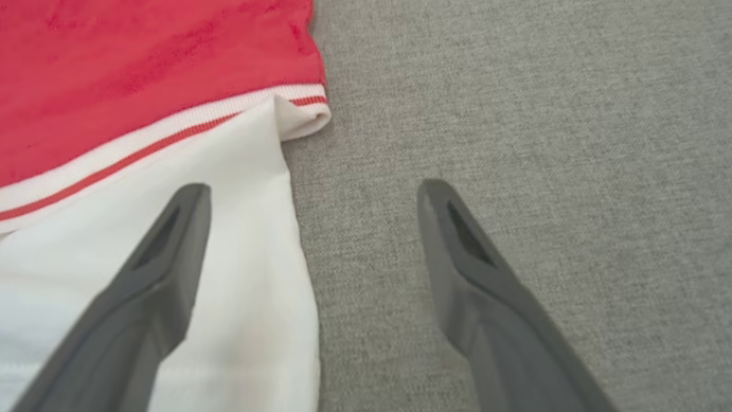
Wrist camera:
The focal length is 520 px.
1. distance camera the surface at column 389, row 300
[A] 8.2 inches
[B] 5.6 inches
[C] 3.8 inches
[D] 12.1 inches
[B]
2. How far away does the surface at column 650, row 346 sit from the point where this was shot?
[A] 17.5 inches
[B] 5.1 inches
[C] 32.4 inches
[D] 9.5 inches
[B]
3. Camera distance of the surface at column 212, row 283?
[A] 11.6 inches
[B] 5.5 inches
[B]
